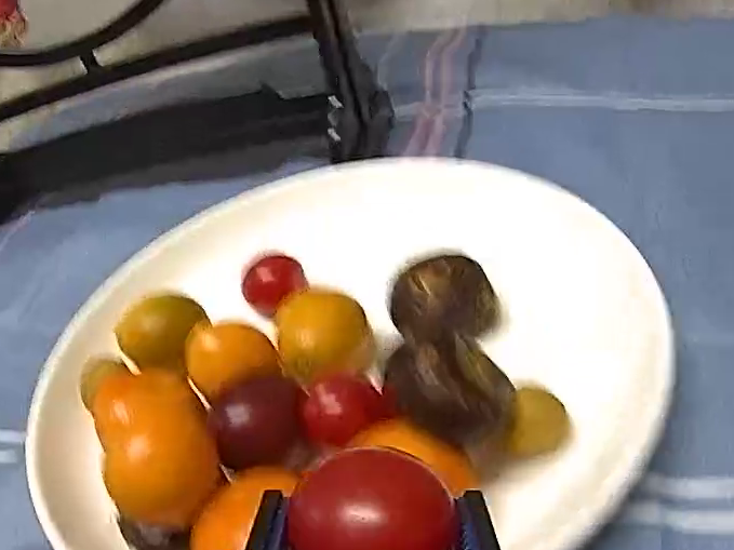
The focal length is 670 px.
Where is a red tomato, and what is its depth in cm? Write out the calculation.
Position in the image: (373, 525)
Endpoints: (287, 528), (457, 528)
Size in pixels = 457 − 287 = 170 px
Real size ≈ 3.0 cm
Distance = focal length × real size / size in pixels = 670 × 3.0 / 170 = 11.8 cm
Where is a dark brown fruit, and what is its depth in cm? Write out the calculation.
Position in the image: (439, 296)
Endpoints: (391, 298), (494, 293)
Size in pixels = √((494 − 391)² + (298 − 293)²) = 103 px
Real size ≈ 4.1 cm
Distance = focal length × real size / size in pixels = 670 × 4.1 / 103 = 26.7 cm
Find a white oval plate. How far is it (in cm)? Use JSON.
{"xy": [584, 325], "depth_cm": 25.3}
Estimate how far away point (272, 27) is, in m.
0.363
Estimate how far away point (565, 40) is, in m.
0.497
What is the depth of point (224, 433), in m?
0.220
